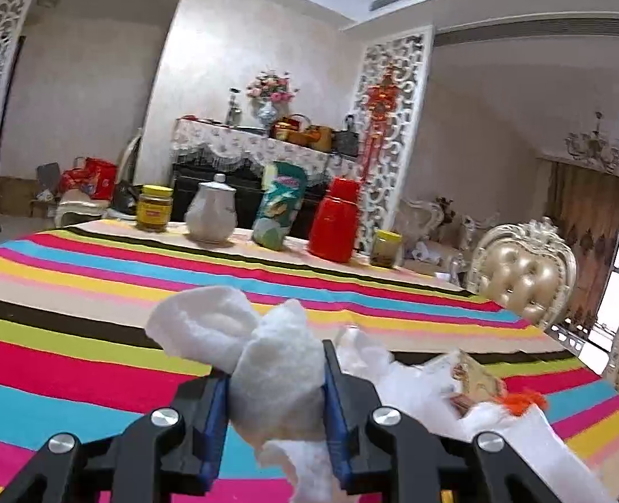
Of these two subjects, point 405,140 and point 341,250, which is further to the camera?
point 405,140

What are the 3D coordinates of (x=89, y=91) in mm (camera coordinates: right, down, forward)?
(-2276, -1738, 2863)

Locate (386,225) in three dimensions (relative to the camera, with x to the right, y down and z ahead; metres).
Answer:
(0.596, -0.203, 2.663)

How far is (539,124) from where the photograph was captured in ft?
11.835

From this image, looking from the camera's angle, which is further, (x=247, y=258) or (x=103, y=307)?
(x=247, y=258)

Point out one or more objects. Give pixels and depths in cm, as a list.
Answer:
- crumpled white tissue (278, 392): 9.7 cm
- yellow jar (155, 209): 80.5 cm
- striped tablecloth (23, 347): 25.3 cm
- red flask (337, 219): 98.0 cm
- white teapot (211, 210): 79.6 cm
- small jar (386, 247): 106.1 cm

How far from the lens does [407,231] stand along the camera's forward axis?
11.529 feet

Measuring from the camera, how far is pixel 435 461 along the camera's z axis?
64 millimetres

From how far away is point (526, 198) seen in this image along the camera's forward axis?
4.768m

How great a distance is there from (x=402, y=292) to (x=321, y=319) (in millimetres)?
358

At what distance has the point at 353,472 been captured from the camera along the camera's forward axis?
0.065 meters

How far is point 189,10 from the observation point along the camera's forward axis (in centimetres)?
229.4

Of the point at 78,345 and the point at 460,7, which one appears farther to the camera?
the point at 460,7

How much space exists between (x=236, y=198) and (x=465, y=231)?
285.1 centimetres

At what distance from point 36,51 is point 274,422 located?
4389mm

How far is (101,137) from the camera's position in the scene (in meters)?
3.054

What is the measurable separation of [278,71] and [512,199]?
12.750 feet

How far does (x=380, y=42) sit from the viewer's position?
2.825 meters
